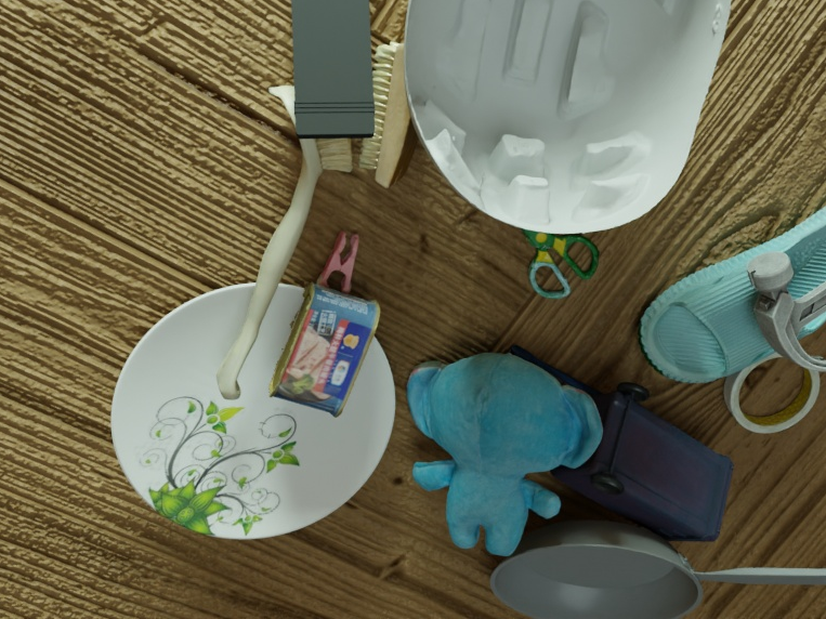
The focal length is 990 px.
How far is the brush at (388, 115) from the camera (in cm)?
77.7
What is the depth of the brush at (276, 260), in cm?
78.1
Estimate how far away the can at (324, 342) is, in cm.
80.9
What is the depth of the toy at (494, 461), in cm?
88.1
